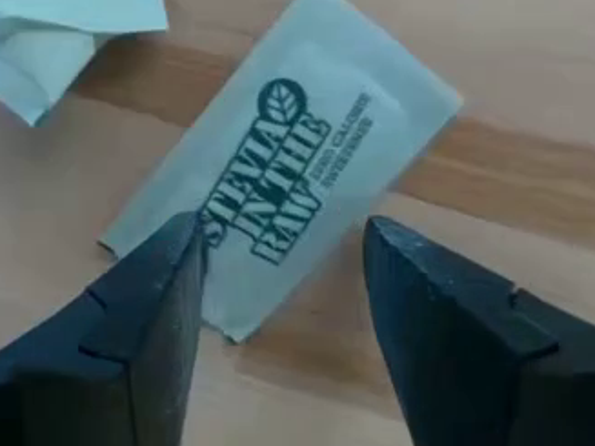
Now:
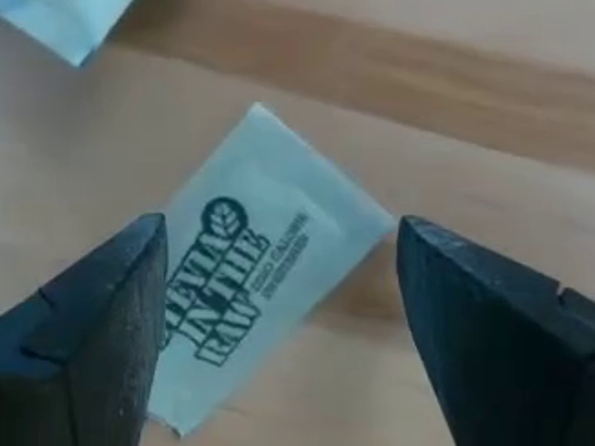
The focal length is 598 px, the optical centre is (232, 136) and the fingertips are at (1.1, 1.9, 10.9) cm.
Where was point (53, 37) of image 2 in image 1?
[9, 95]
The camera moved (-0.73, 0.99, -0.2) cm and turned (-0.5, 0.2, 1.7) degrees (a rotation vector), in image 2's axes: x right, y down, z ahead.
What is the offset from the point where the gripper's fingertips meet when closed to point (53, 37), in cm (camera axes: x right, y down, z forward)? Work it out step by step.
Match in image 1: (9, 95)
Lens distortion: small
Corrected for the turn = (9, 95) rotated by (0.5, -0.2, -1.7) degrees = (5, 96)
Disparity in y = 96 − 37 = 59 px
Pixels from centre = 96 − 136 = -40 px
Depth = (focal length × move down − pixels from centre × move ahead) / disparity = (598 × 0.99 − (-40) × (-0.2)) / 59 = (592.02 − 8) / 59 = 584.02 / 59 = 9.9 cm
Right of the camera = (x − centre x) × depth / focal length = (53 − 232) × 9.9 / 598 = -3.0 cm
Down from the camera = (y − centre y) × depth / focal length = (37 − 136) × 9.9 / 598 = -1.6 cm
Offset = (right, down, depth) − fingertips = (-3.0, -1.6, 9.9) − (1.1, 1.9, 10.9) = (-4.1, -3.5, -1.0) cm
Would the fingertips close on that exact spot? no
